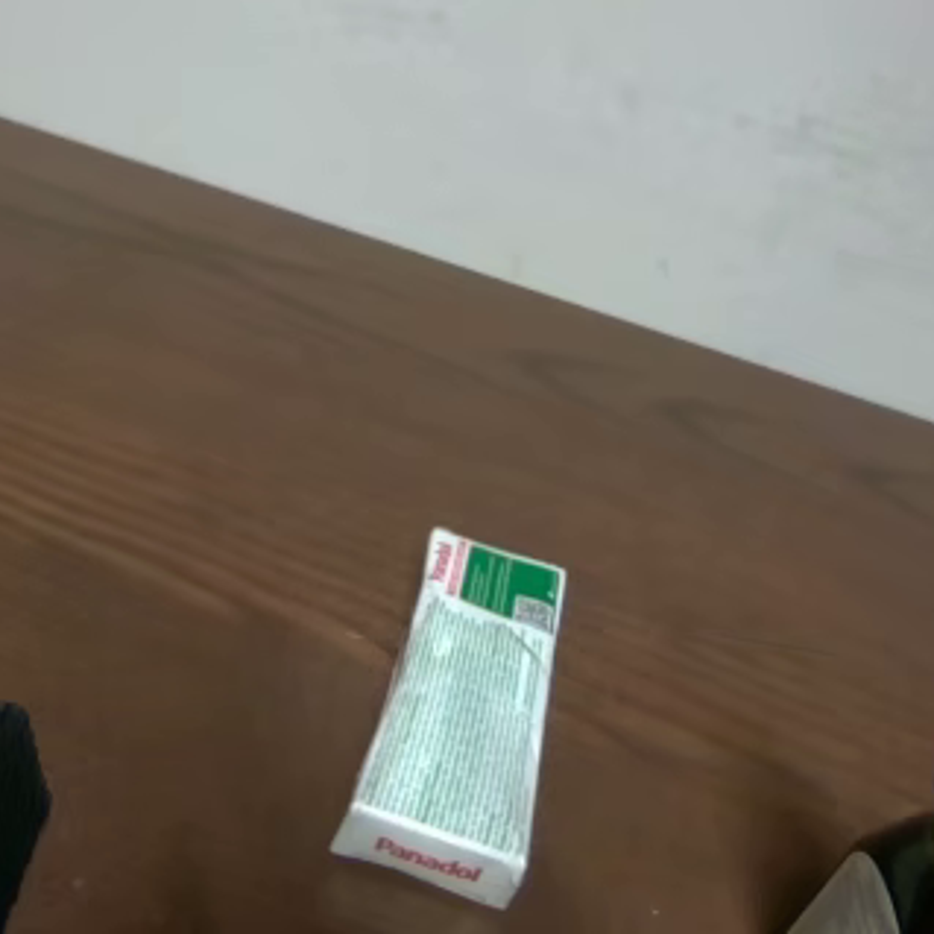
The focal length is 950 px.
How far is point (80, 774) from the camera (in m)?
0.26
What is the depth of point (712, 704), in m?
0.35
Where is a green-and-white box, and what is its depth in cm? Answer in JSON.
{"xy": [440, 818], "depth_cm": 25.0}
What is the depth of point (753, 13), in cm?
51.7
